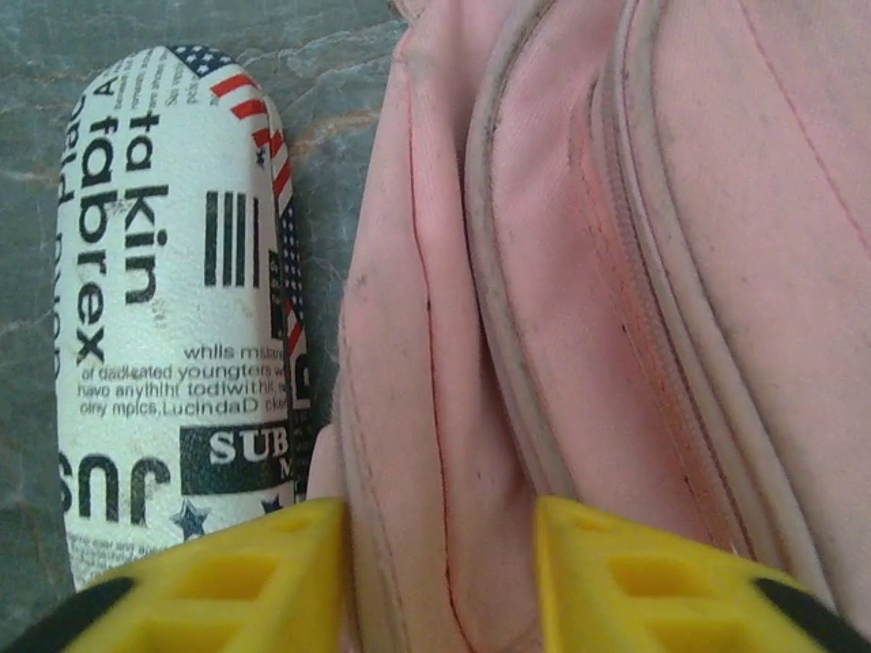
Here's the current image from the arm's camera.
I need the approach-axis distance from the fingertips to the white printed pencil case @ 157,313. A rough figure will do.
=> 2in
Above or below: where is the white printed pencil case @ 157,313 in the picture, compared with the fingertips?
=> above
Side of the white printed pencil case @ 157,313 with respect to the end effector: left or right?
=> left
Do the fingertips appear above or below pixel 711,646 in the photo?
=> above
